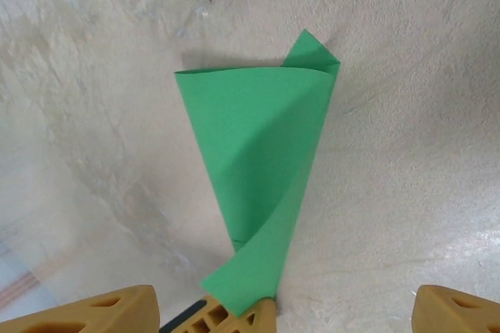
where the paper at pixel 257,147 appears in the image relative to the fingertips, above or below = above
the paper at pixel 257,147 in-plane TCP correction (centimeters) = 1.4 left / 0.8 up
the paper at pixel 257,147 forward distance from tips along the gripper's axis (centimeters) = 8.5
